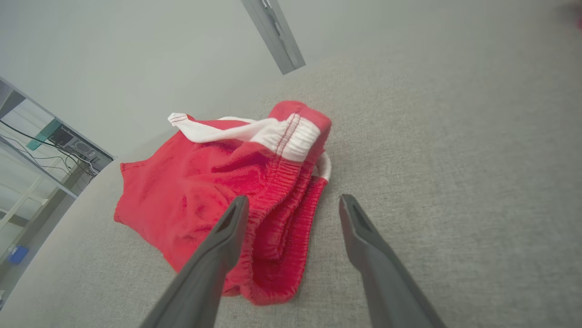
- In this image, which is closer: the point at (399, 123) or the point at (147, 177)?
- The point at (399, 123).
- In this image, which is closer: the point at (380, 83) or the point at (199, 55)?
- The point at (380, 83).
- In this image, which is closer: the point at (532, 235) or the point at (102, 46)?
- The point at (532, 235).
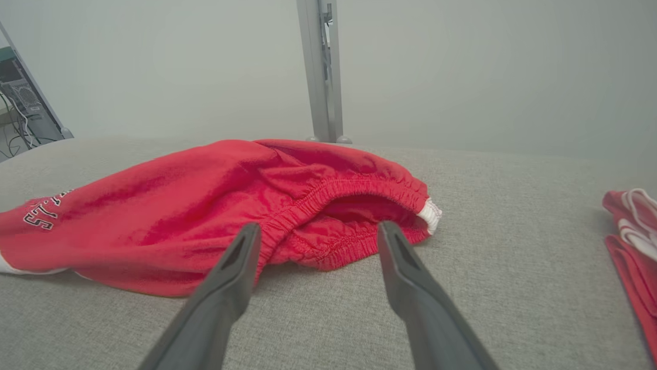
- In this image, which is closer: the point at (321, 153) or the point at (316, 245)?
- The point at (316, 245).
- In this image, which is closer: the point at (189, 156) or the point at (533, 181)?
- The point at (189, 156).
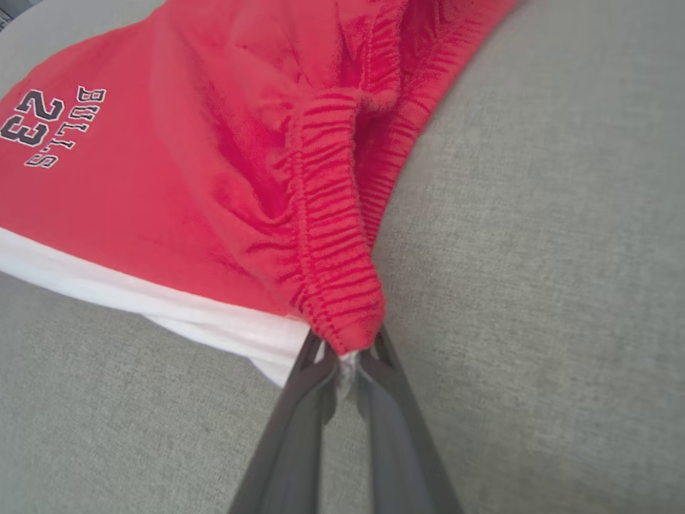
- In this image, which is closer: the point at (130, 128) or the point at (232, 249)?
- The point at (232, 249).
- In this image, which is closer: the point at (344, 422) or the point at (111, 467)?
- The point at (344, 422).
